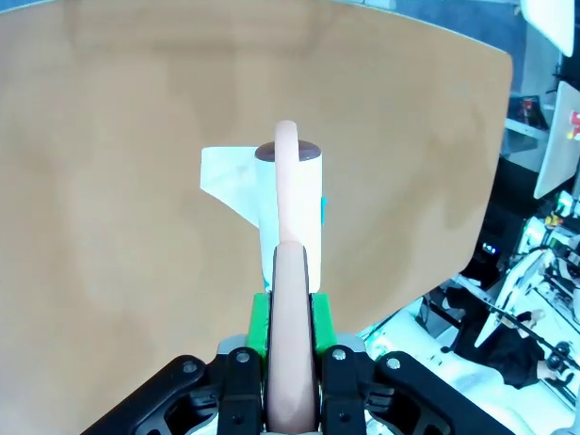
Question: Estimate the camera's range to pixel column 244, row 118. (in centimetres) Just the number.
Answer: 34.8

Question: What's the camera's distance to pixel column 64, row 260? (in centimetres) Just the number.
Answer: 29.3

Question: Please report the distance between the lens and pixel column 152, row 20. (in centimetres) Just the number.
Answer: 25.3

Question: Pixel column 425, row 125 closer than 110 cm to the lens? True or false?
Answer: true

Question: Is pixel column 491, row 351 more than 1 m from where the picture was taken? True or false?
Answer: true

